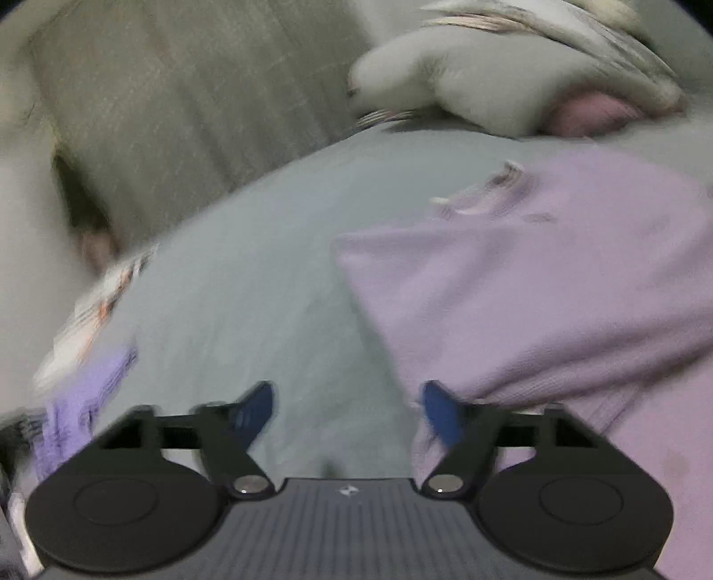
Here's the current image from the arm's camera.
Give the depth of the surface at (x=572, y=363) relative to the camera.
13.6 centimetres
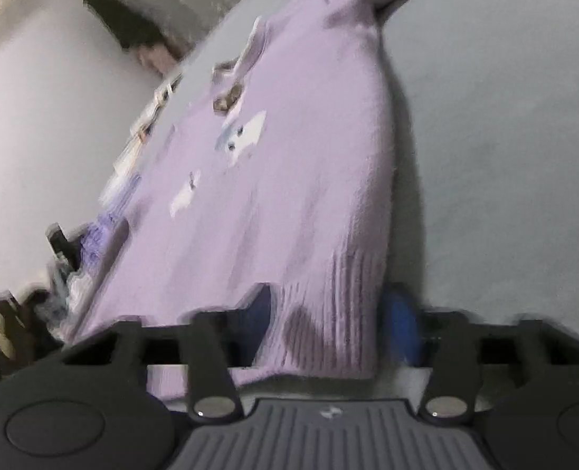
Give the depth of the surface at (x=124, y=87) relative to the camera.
251.7 centimetres
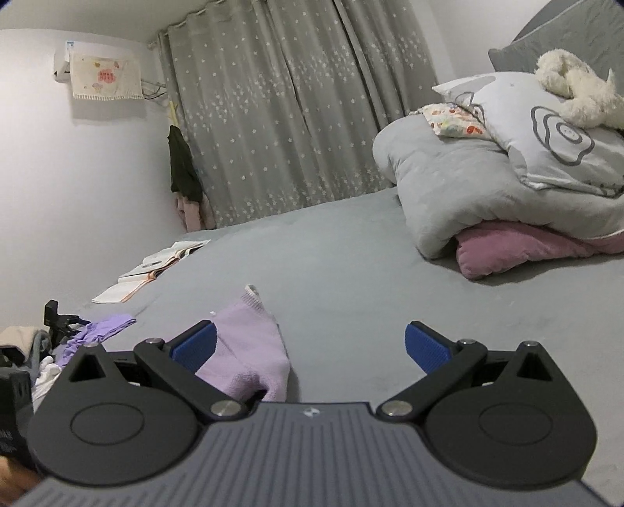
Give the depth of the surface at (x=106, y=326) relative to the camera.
70.0 centimetres
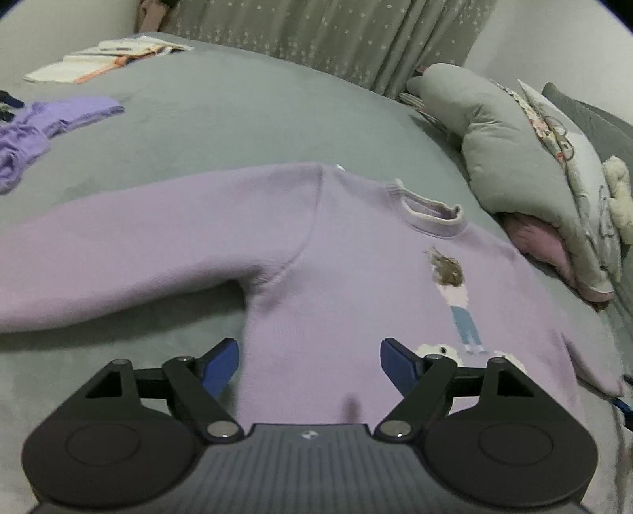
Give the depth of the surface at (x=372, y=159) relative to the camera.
52.4 centimetres
